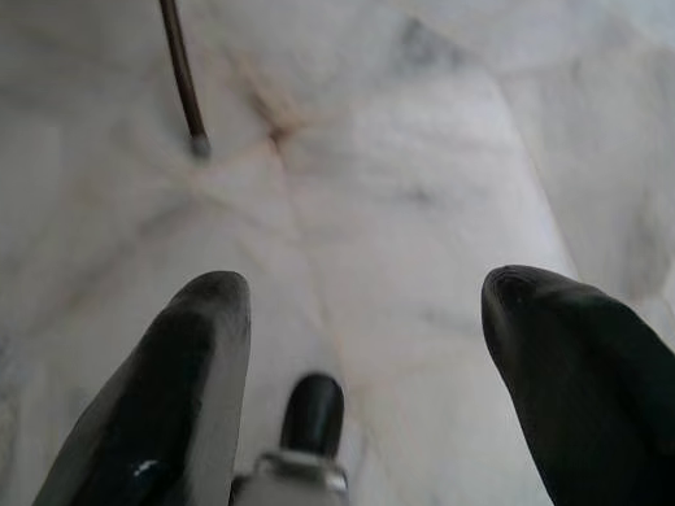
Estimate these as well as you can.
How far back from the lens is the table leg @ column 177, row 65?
698 millimetres
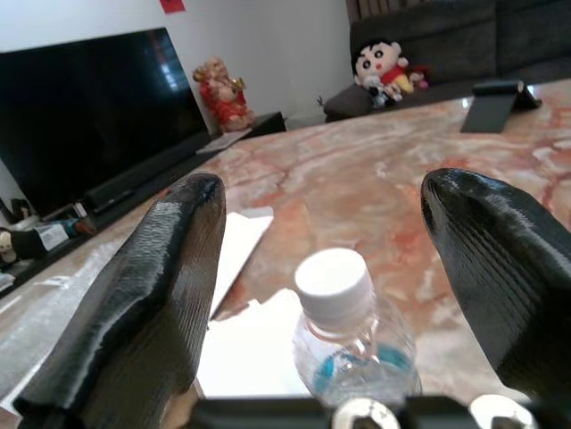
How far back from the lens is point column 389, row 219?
420 millimetres
